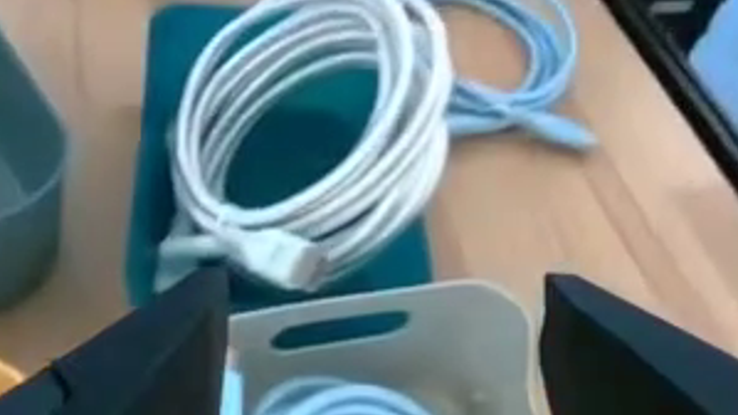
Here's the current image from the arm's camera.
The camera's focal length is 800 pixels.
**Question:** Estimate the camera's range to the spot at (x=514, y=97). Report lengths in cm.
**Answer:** roughly 49 cm

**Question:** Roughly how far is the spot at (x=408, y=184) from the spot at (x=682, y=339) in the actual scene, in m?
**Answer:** roughly 0.26 m

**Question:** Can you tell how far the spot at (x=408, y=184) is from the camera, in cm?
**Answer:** roughly 34 cm

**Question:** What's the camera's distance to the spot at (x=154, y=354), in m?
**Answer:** roughly 0.08 m

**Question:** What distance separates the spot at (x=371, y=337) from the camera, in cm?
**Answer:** roughly 33 cm

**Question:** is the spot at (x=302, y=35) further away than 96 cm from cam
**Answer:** no

